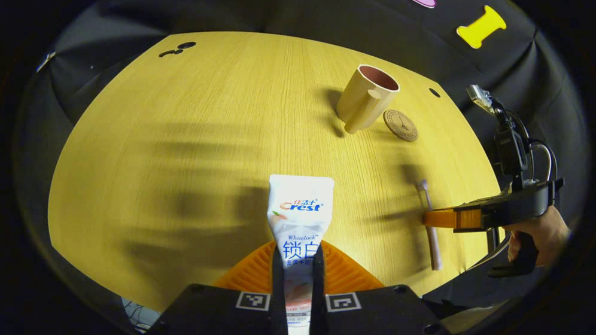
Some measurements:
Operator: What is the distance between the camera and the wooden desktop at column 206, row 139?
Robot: 24.6 centimeters
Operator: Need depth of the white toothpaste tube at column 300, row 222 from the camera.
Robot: 12.7 centimeters
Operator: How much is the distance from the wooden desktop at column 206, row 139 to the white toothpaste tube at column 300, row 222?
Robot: 19.8 centimeters
